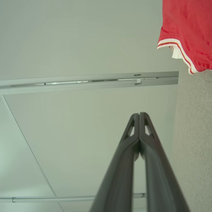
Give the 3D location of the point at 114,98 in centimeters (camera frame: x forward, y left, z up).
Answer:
(79.7, -4.8, 4.3)

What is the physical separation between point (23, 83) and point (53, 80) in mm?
159

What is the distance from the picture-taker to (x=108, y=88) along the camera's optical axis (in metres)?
0.778

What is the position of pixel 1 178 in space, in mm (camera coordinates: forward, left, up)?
(1220, 782, -547)

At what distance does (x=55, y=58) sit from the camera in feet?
2.470

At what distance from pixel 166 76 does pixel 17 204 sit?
1.582 m

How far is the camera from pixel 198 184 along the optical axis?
0.251 m

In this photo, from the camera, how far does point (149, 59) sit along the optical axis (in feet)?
2.266

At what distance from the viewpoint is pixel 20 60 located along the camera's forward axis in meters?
0.783

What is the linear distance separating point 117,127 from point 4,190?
1109 mm

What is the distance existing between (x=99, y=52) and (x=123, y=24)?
0.166m

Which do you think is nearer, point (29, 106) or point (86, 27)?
point (86, 27)

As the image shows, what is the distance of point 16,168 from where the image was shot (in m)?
1.150

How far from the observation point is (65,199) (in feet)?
4.085

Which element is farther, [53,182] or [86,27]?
[53,182]

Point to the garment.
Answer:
[196,32]

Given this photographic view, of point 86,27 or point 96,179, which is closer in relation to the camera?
point 86,27

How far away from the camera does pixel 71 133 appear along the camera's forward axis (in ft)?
3.092
